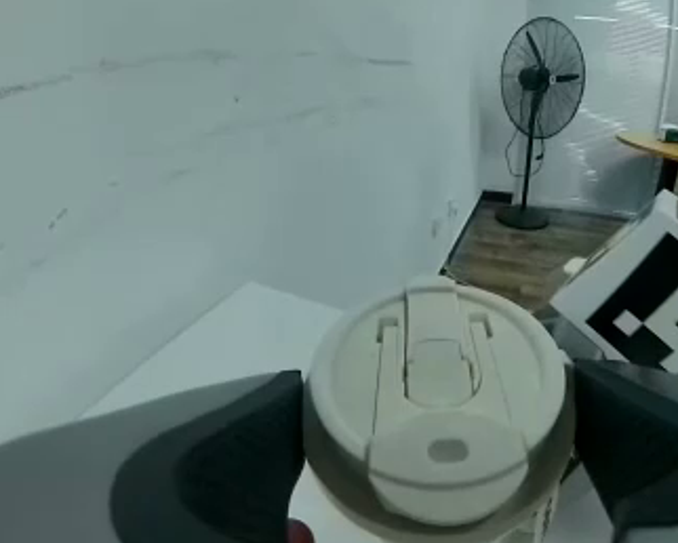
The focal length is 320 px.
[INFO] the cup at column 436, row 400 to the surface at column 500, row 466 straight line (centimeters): 2
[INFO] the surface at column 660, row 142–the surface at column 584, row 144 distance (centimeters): 74
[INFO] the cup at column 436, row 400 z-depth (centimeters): 7
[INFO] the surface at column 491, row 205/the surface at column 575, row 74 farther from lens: surface at column 491, row 205
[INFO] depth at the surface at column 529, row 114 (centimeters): 162
